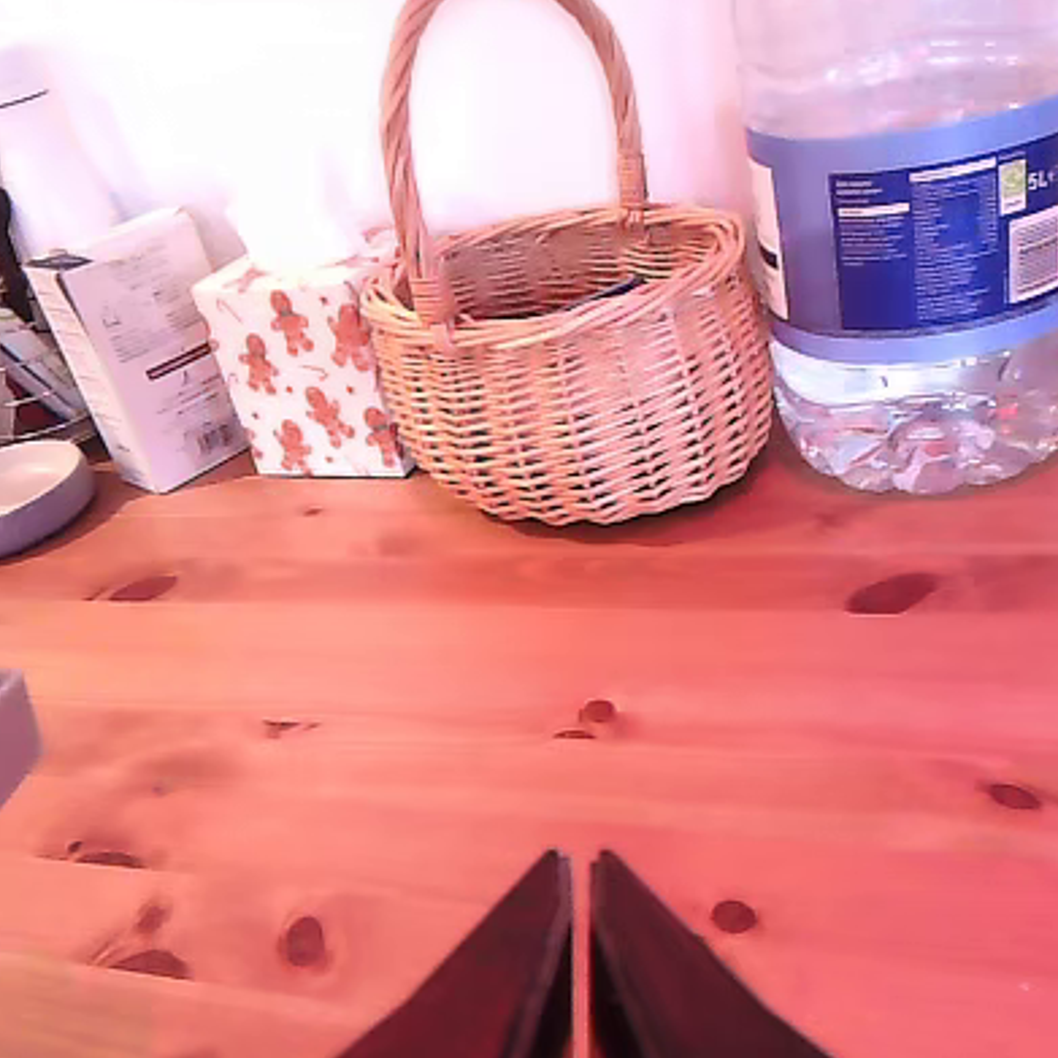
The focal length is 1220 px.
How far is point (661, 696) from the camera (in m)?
0.510
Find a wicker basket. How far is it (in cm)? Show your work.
Pixel: (575, 355)
Endpoints: (399, 250), (742, 250)
Size in the image = 742 - 399 = 343 px
Real size ≈ 16.4 cm
Depth = focal length · real size / size in the image = 1220 · 16.4 / 343 = 58.3 cm
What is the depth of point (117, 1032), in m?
0.415
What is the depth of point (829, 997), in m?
0.368
